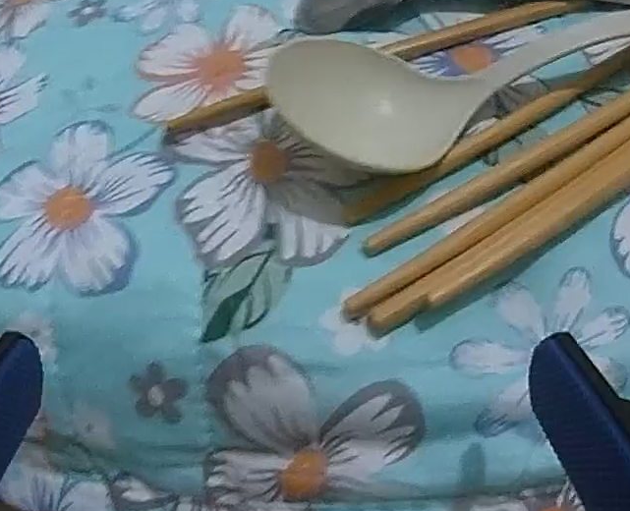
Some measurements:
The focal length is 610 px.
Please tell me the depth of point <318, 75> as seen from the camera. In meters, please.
About 0.173 m.
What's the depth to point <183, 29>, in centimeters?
About 21.5 cm.
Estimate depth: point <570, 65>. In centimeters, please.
About 18.4 cm.
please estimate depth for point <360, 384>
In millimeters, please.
About 146 mm.
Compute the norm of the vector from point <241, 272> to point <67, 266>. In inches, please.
About 2.1 in.
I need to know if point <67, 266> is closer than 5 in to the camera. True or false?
False.
